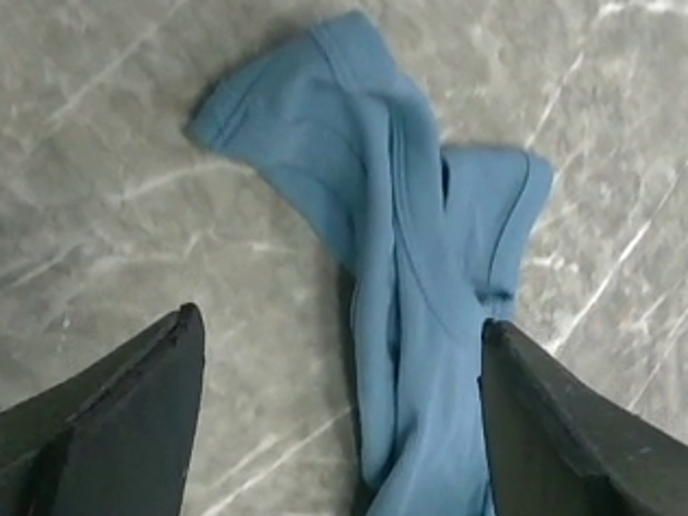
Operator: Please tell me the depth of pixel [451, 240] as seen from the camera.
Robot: approx. 37.4cm
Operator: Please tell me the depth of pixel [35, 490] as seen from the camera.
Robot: approx. 8.0cm
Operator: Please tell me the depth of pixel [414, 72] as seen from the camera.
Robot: approx. 34.7cm
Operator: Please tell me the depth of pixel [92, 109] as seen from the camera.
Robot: approx. 27.1cm
